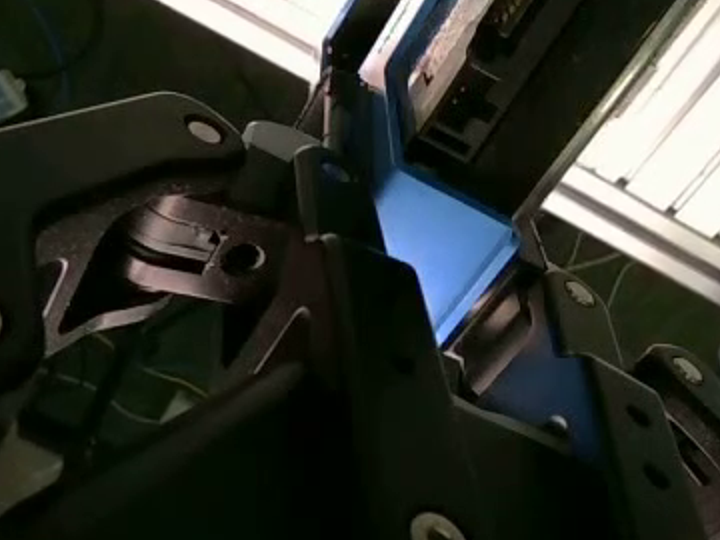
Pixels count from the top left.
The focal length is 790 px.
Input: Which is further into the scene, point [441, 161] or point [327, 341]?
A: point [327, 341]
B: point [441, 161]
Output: B: point [441, 161]
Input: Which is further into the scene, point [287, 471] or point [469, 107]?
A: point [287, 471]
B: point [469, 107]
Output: B: point [469, 107]
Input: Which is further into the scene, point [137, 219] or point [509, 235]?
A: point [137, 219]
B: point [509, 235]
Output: B: point [509, 235]
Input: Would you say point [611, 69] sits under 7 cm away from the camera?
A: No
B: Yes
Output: A: No
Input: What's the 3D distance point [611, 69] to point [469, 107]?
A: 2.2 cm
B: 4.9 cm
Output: A: 2.2 cm
